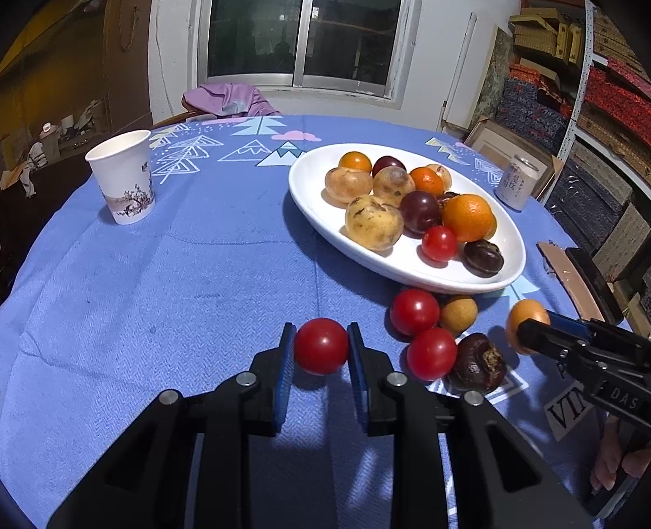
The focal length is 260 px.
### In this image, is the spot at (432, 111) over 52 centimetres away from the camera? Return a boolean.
True

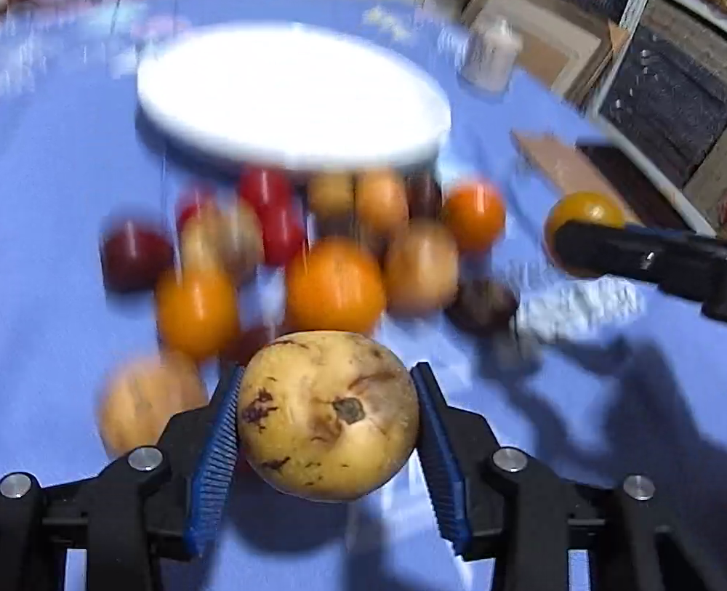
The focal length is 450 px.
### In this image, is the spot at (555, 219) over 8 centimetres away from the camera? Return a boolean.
True

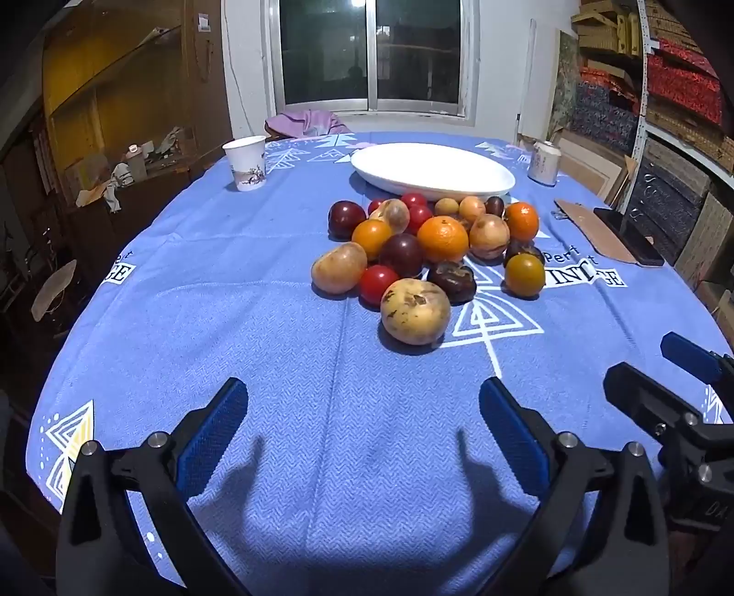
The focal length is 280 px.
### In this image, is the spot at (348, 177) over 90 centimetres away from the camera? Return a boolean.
False

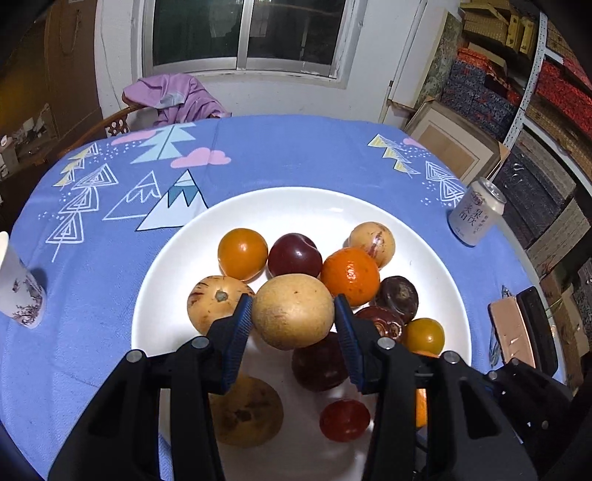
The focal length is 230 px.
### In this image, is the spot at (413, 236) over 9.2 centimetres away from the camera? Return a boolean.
True

